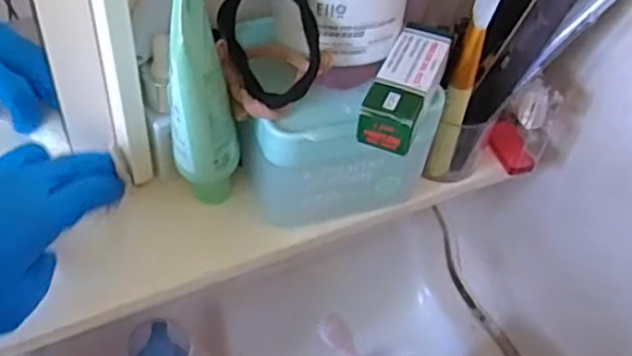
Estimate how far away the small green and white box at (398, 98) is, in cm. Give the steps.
Edges: (432, 29), (374, 148)
Physical span: about 6.2 cm
Span in pixels = sqrt((432 - 374)^2 + (148 - 29)^2) = 132 px
Focal length: about 670 px
Distance = focal length * physical span / span in pixels = 670 * 6.2 / 132 = 31.5 cm
